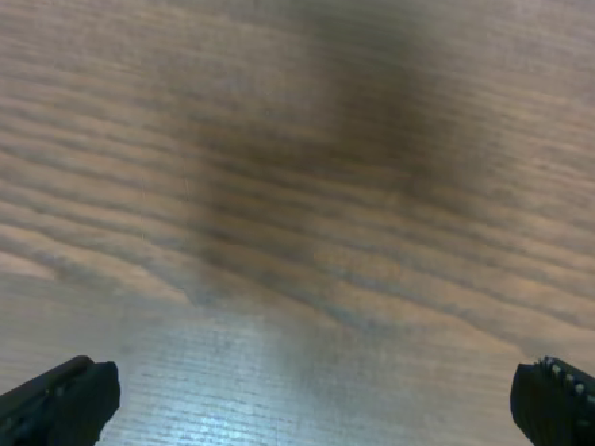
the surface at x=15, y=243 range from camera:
20.6 cm
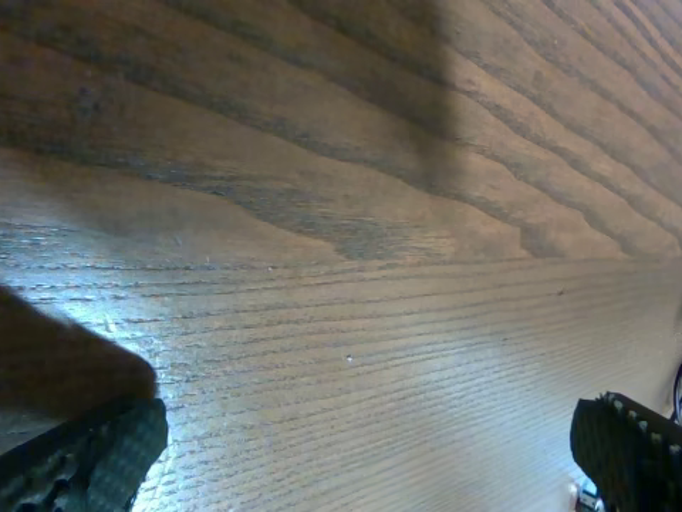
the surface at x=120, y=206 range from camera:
8.2 cm
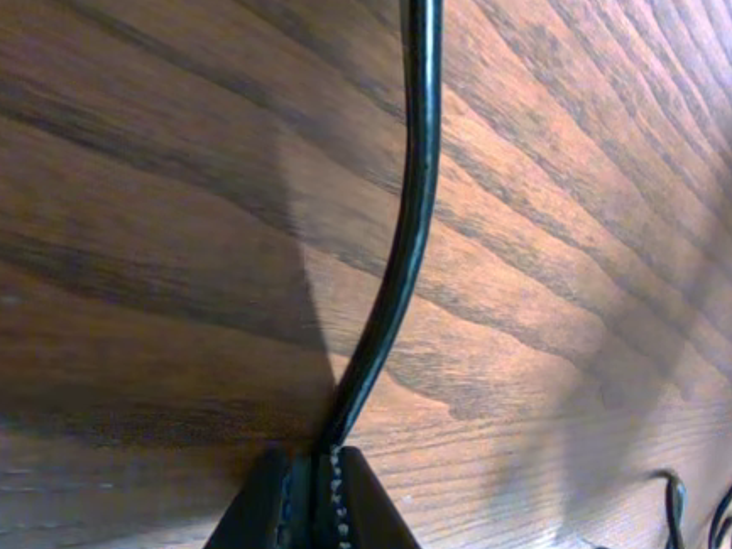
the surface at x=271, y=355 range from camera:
8.5 cm
